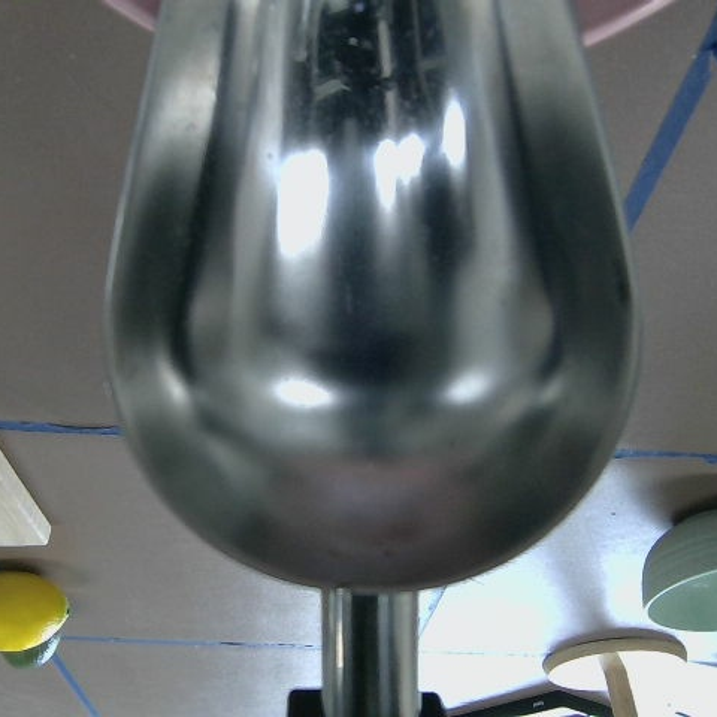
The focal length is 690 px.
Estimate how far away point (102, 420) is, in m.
0.432
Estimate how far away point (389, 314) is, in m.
0.092
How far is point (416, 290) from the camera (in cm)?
9.3
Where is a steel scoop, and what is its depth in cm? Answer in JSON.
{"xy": [372, 351], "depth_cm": 9.2}
